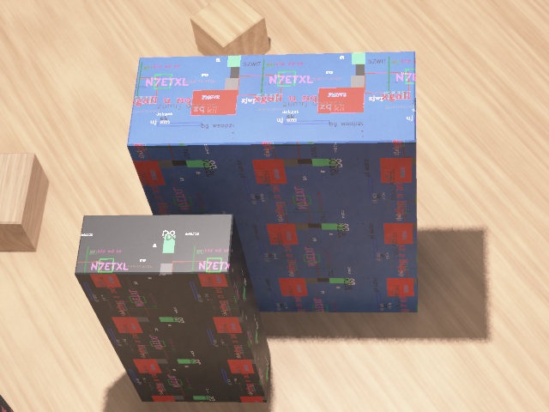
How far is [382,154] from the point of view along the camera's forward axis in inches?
25.19

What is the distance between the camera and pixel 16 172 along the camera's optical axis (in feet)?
2.771

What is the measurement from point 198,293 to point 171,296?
0.052 feet

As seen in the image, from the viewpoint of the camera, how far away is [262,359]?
0.760 meters

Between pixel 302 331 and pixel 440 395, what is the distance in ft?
0.332

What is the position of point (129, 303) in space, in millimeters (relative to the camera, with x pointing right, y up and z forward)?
(-80, -54, 663)

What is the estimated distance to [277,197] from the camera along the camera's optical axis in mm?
684

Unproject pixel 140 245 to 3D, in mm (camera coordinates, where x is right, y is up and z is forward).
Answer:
(-72, -21, 640)

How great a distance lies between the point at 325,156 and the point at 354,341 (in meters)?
0.192

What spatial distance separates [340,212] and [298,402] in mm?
151

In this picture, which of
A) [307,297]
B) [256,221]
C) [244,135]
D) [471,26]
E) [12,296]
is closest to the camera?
[244,135]

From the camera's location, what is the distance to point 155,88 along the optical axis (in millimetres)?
664

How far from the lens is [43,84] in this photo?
93.6 centimetres

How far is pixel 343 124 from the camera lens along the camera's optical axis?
2.091 feet

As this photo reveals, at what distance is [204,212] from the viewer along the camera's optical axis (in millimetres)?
702

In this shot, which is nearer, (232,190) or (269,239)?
(232,190)

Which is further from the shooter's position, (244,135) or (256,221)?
(256,221)

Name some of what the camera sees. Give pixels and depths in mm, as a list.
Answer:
- box (292, 168): 656 mm
